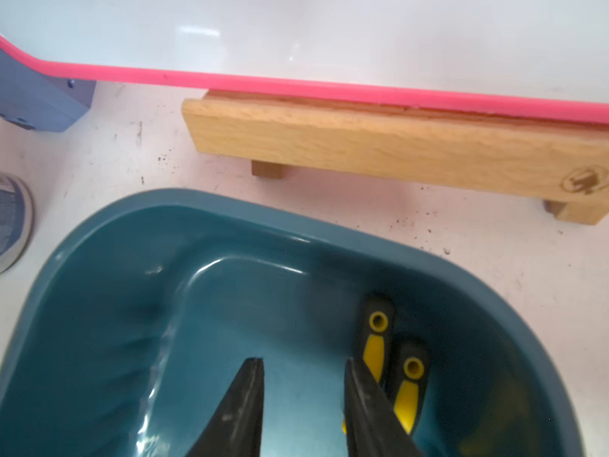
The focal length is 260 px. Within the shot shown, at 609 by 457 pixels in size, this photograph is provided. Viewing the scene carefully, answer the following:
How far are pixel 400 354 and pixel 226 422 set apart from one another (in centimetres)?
8.3

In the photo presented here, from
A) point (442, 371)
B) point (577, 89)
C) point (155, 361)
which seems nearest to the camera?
point (577, 89)

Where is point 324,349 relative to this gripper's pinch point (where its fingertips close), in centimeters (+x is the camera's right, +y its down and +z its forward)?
(0.7, 0.8, 3.6)

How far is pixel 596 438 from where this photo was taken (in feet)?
0.37

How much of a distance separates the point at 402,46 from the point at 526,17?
0.03 metres

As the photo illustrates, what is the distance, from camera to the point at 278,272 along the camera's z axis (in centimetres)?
14.0

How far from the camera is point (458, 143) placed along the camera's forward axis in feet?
0.26

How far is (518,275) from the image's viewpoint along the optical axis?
0.412 ft

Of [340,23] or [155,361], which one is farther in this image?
[155,361]

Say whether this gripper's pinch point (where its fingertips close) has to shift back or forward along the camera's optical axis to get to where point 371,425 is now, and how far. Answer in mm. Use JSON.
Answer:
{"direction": "back", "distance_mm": 30}

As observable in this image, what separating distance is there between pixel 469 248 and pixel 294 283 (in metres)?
0.09

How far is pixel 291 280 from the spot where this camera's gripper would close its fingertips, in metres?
0.05

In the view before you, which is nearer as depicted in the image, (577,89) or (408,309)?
(577,89)

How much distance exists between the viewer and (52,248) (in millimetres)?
161

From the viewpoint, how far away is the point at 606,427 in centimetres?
11.2

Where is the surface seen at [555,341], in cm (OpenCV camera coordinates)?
(12.1, 5.0, 11.9)

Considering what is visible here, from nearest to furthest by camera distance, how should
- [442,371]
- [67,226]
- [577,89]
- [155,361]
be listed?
[577,89] → [442,371] → [155,361] → [67,226]

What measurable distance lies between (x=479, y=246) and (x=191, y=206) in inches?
5.38

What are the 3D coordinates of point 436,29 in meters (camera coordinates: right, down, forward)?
(0.040, -0.056, 0.076)

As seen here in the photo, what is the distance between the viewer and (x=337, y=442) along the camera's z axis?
12.4 centimetres

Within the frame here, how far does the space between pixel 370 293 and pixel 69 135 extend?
0.21m

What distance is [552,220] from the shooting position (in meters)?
0.13

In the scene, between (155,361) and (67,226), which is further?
(67,226)

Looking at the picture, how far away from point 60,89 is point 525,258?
10.84 inches

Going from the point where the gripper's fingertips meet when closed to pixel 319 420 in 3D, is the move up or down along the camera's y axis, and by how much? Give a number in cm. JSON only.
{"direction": "down", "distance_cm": 3.8}

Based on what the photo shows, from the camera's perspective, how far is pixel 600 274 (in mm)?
121

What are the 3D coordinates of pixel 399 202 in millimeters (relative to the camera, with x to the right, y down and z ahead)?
(52, -13, 138)
